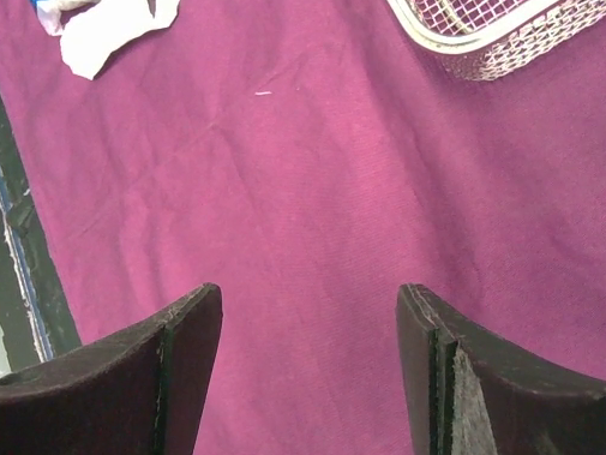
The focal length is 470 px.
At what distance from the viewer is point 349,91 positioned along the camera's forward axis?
268 mm

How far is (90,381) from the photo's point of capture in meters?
0.071

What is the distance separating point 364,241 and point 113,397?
0.199m

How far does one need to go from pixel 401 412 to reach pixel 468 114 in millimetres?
160

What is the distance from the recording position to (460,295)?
0.765 ft

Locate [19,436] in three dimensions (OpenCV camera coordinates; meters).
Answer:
(-0.030, 0.022, 0.052)

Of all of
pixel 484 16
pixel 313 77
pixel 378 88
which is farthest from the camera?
pixel 313 77

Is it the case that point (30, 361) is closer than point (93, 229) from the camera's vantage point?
No

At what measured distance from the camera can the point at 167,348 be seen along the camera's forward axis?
0.098m

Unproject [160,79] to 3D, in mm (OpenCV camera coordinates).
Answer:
(-100, -104, 341)

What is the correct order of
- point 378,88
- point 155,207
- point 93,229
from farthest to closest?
point 93,229 > point 155,207 > point 378,88

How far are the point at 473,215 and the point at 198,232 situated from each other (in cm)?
17.9

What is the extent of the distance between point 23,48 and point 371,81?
0.329 metres

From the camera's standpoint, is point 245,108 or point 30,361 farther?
point 30,361

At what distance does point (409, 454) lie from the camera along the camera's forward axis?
0.245 metres

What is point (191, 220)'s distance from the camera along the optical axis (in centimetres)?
32.5

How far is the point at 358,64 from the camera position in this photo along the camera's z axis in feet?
0.870

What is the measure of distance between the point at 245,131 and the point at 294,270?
0.094 meters

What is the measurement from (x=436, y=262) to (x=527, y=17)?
0.400 ft

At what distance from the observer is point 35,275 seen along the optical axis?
0.412 meters

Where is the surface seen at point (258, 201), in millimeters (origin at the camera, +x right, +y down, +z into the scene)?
(-27, -16, 297)

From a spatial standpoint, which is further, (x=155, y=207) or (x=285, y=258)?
(x=155, y=207)

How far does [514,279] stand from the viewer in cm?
22.0
